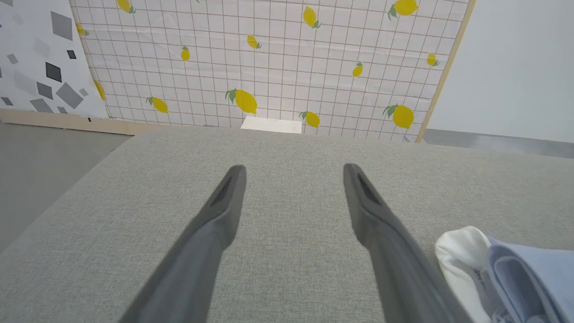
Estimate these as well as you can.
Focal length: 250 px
the spot at (488, 218) to the garment at (548, 290) straight line (centimeters) = 15
less depth (the garment at (548, 290) vs the spot at (42, 35)) = garment at (548, 290)
the spot at (488, 218) observed depth (centimeters) = 29
the spot at (24, 253) z-depth (centimeters) = 23
estimated 3D distance, the spot at (65, 86) to the spot at (42, 35) (centimeters) = 19
the spot at (117, 179) camera distance (centimeters) = 33
the spot at (65, 86) to the spot at (199, 255) depth separation (centimeters) = 86
